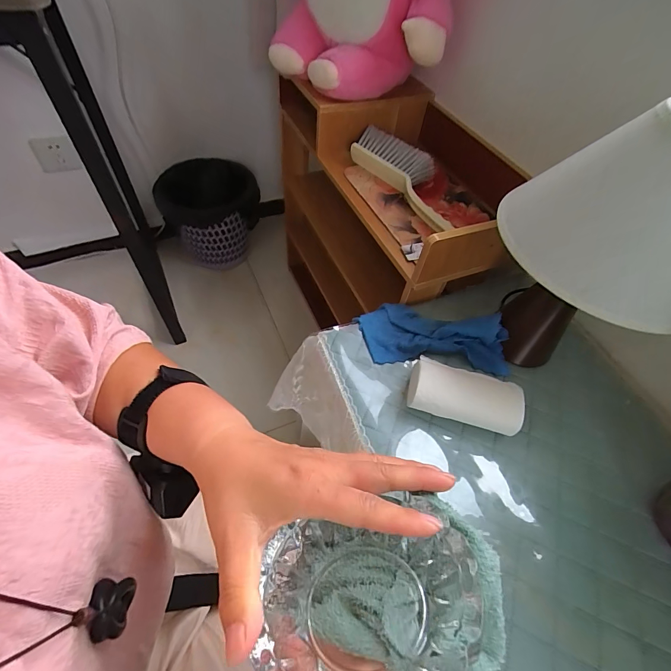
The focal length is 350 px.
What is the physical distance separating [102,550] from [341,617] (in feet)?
0.530

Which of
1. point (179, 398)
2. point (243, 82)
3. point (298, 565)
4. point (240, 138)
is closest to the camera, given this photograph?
point (298, 565)

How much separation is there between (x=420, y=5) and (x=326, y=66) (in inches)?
6.70

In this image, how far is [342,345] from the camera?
1.579 ft

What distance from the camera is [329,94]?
0.650 m

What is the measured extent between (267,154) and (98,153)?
0.721 meters

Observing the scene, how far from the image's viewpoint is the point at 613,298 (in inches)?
12.05

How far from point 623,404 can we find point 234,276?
1107 millimetres

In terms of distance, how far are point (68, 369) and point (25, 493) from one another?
9.8cm

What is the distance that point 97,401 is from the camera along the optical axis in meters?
0.283

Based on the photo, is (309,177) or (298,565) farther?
(309,177)

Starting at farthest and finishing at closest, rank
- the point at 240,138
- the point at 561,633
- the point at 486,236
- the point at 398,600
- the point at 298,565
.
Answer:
the point at 240,138 → the point at 486,236 → the point at 561,633 → the point at 298,565 → the point at 398,600

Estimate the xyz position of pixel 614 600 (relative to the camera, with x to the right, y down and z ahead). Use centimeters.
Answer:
(26.9, 25.5, 34.1)

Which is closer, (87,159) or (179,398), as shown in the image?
(179,398)

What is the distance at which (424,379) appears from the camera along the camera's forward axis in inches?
16.32

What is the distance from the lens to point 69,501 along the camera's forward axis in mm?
208

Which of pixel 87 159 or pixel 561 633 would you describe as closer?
pixel 561 633

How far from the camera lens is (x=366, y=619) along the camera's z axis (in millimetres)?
188

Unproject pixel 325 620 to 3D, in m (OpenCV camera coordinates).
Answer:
(-0.006, 0.151, 0.188)

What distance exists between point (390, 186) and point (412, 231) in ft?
0.411

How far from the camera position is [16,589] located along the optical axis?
176 mm

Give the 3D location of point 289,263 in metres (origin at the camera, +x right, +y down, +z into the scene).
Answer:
(-0.160, -0.249, 1.235)

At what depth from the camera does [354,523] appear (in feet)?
0.625
